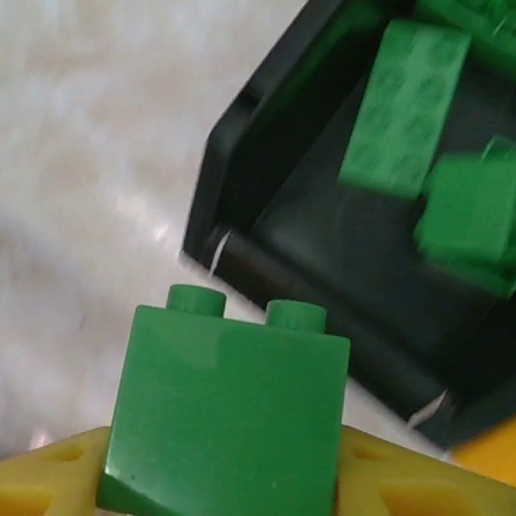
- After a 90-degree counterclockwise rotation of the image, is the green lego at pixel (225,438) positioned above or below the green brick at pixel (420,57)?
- below
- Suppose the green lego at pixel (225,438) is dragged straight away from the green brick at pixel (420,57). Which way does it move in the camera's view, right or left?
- left
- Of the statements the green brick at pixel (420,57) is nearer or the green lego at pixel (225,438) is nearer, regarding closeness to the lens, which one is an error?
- the green brick is nearer
